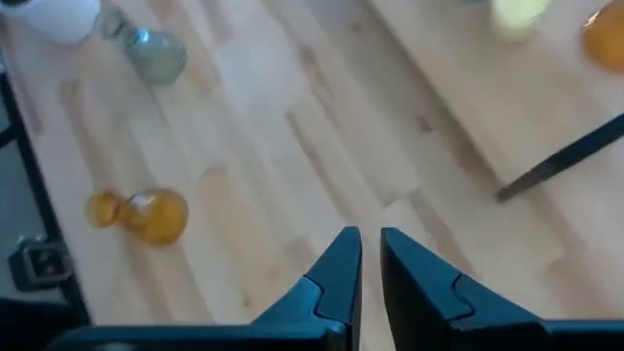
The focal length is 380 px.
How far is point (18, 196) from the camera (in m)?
0.497
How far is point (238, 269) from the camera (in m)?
0.418
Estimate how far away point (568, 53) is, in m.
0.345
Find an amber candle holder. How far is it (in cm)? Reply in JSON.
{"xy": [150, 213], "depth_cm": 41.1}
